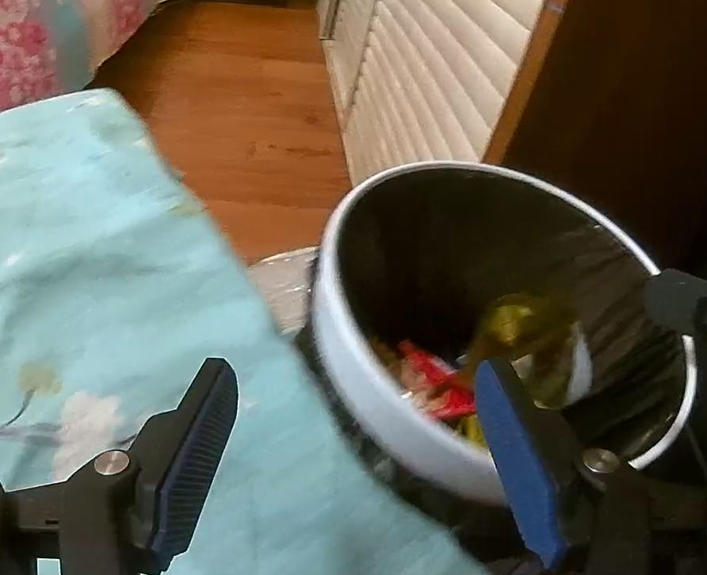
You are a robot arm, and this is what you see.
### Give me the depth of the spot at 704,541. Measure in centimeters. A rough figure will do.
6 centimeters

### I need the actual distance from the spot at 55,128 to the spot at 683,285, not the on-screen one. Measure in centimeters. A rough figure will do.
35 centimeters

### Which one is farther, camera-wise: the spot at 55,128 or the spot at 683,285?
the spot at 55,128

### Is the spot at 191,158 nearer the camera than the spot at 387,299 is? Reply YES or NO.
NO

### How far does the spot at 704,541 sit from the spot at 387,299 (centimeters)? A rough figure will do.
22 centimeters

